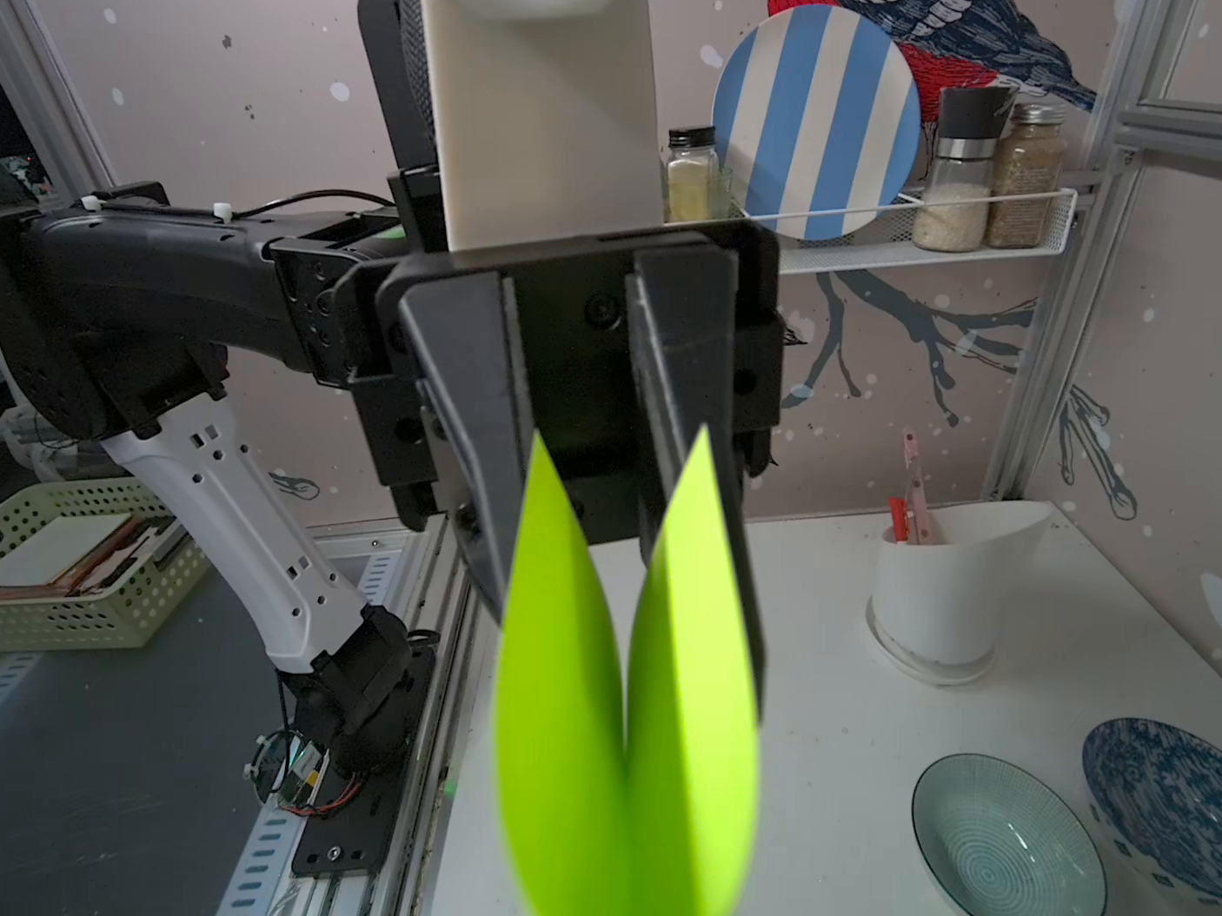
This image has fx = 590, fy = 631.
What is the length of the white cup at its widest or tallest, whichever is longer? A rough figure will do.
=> Around 16 cm
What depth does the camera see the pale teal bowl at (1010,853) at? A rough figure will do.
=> Around 41 cm
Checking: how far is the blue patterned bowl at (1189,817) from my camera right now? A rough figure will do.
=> Around 44 cm
